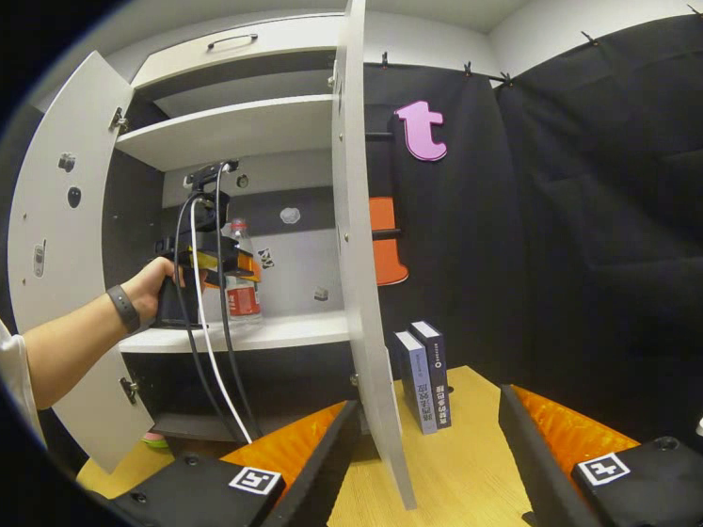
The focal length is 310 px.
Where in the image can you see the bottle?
(243, 287)

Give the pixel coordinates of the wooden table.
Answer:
(464, 499)

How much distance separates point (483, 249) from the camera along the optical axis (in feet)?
3.164

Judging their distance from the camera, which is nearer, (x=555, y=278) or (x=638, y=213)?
(x=638, y=213)

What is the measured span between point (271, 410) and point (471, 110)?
4.278ft

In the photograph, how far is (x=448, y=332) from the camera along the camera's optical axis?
978 mm

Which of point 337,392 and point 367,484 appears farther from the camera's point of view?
point 337,392

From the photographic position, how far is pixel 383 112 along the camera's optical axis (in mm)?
941

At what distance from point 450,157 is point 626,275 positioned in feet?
2.430

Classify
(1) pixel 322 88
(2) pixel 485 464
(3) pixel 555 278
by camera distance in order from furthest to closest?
(3) pixel 555 278, (1) pixel 322 88, (2) pixel 485 464

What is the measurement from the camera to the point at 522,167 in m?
0.939

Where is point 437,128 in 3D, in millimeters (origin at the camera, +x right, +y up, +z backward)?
(286, 563, -962)

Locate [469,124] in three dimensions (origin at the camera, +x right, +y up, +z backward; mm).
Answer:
(416, 607, -965)

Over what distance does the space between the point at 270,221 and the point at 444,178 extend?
605 mm

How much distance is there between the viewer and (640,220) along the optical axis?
0.537 m

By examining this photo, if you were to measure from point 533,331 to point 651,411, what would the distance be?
1.950 ft

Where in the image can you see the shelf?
(285,331)

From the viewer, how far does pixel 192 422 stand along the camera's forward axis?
0.533 meters

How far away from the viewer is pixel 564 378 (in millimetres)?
801

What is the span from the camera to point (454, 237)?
96.5 cm
